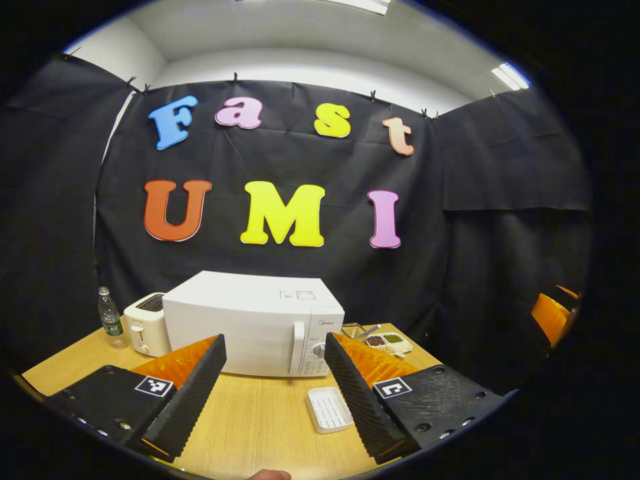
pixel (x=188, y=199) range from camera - 28.3 inches
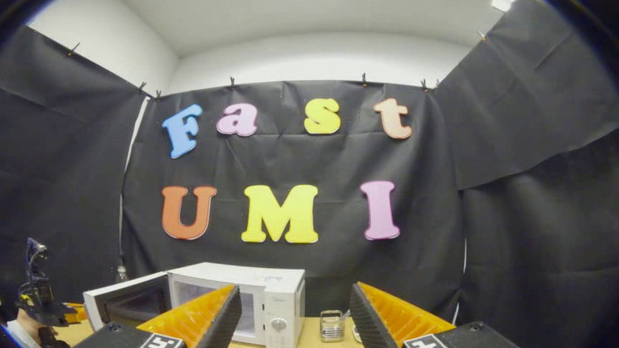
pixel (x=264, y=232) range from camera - 40.7 inches
